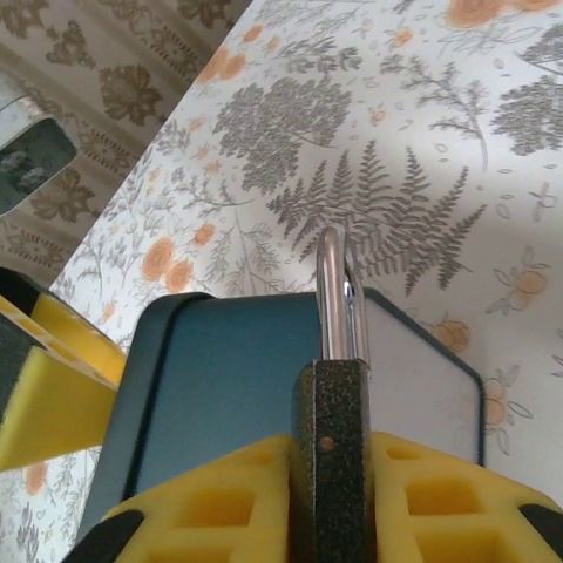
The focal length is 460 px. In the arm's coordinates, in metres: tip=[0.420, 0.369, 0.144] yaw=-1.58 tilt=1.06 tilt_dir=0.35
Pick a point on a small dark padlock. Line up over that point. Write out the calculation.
Small dark padlock: pixel (332, 468)
Going straight down, the gripper lands at: (493, 492)
Error right in the picture ≈ 0.015 m (measured in the arm's xy plane; from this camera angle, the point appears left of the landing spot)
Error up in the picture ≈ -0.006 m (measured in the arm's xy plane; from this camera angle, the point appears above the landing spot)
Picture right, in the arm's axes = (cos(yaw), sin(yaw)) = (cos(-1.58), sin(-1.58)) = (-0.009, -1.000)
Picture up, in the arm's axes = (-sin(yaw), cos(yaw)) = (1.000, -0.009)
Move = error right × picture right + error up × picture up = 0.015 × (-0.009, -1.000) + (-0.006) × (1.000, -0.009) = (-0.006, -0.015) m
Goal = tip + move = (0.420, 0.369) + (-0.006, -0.015) = (0.414, 0.354) m
Length of the move = √((-0.006)² + (-0.015)²) = 0.016 m
Lined up to begin with (within 0.02 m)? 0.016 < 0.02, so yes
